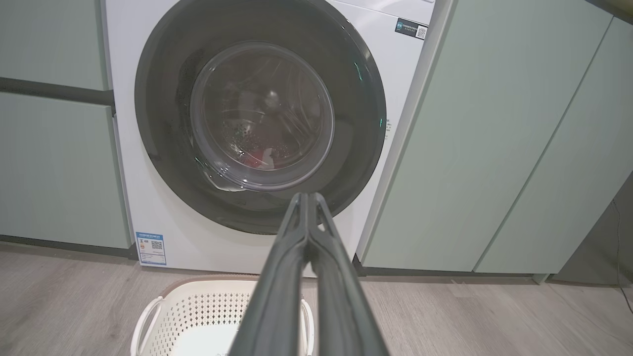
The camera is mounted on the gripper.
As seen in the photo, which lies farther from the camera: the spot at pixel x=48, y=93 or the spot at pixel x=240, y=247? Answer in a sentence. Of the spot at pixel x=48, y=93 and the spot at pixel x=240, y=247, the more distant from the viewpoint is the spot at pixel x=240, y=247.
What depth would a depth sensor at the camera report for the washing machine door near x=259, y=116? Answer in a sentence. The scene depth at the washing machine door near x=259, y=116 is 0.552 m.
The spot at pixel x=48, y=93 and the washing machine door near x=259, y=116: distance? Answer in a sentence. The spot at pixel x=48, y=93 and the washing machine door near x=259, y=116 are 0.435 m apart.
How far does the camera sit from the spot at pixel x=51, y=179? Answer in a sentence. Seen from the camera, the spot at pixel x=51, y=179 lies at a depth of 0.552 m.
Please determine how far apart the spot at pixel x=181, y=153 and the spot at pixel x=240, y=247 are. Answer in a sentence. Between the spot at pixel x=181, y=153 and the spot at pixel x=240, y=247, the distance is 0.305 m.
